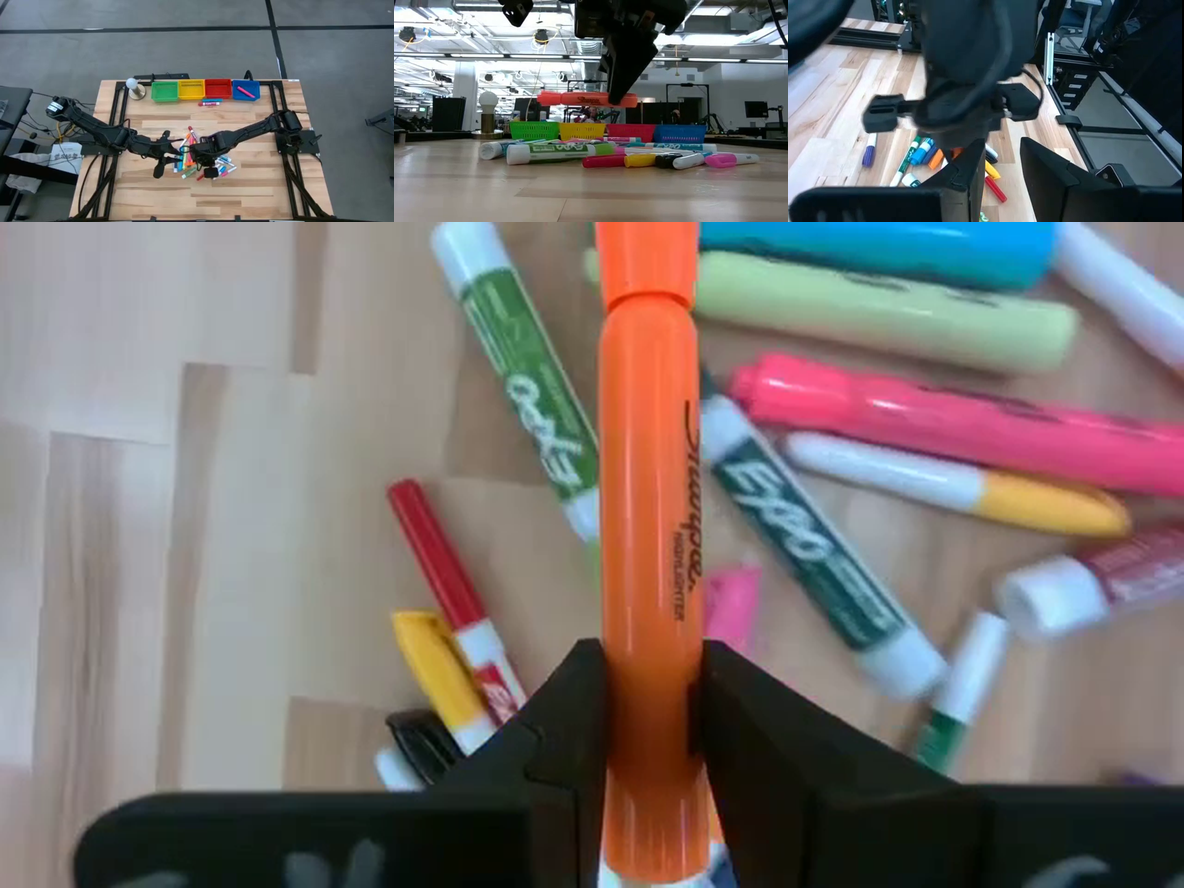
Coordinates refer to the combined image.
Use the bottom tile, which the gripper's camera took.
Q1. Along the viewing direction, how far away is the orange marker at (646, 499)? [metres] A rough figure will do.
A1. 0.09

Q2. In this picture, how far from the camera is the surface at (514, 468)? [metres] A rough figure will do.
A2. 0.18

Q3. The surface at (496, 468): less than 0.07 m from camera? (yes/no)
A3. No

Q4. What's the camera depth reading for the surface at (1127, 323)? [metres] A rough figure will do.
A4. 0.16

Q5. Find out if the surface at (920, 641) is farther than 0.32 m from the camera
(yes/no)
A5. No

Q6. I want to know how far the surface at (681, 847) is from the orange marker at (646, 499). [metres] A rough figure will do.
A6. 0.05

